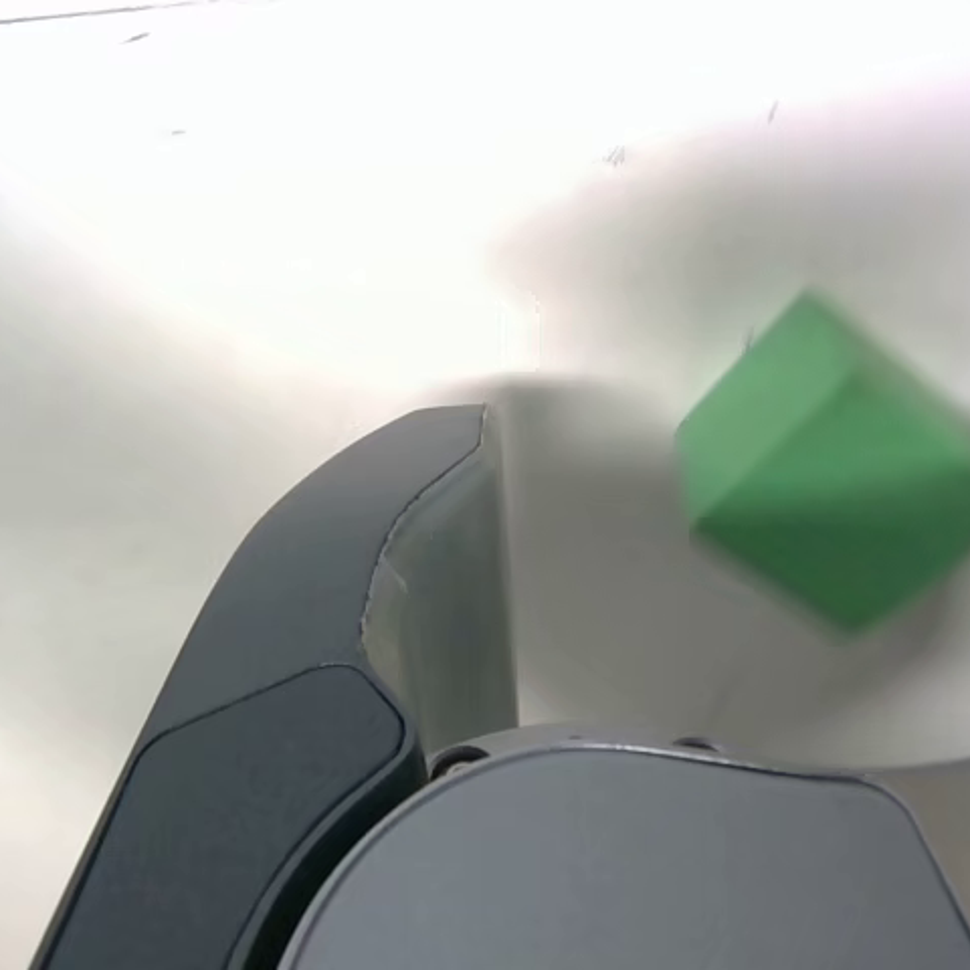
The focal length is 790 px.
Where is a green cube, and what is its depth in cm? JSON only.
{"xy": [833, 473], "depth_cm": 12.9}
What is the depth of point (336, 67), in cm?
14.3
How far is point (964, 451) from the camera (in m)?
0.12
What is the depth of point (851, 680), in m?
0.20
